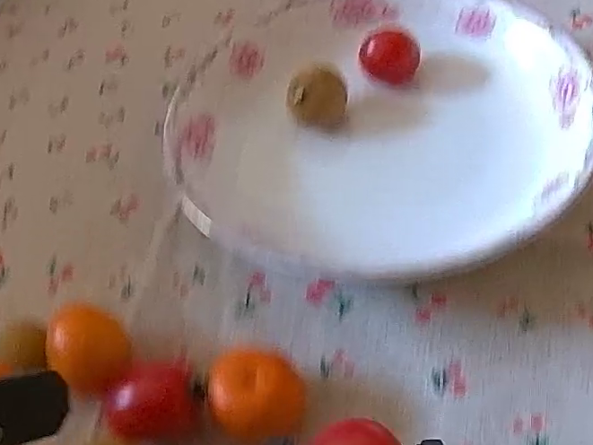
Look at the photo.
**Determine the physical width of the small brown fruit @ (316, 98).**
approximately 1.0 inches

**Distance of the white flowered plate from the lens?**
approximately 10.9 inches

